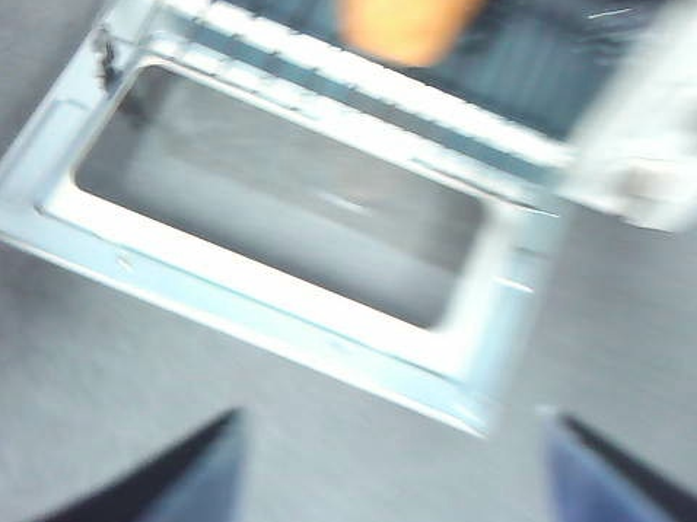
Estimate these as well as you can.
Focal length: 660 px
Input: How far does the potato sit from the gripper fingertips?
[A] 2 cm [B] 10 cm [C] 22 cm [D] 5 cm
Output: C
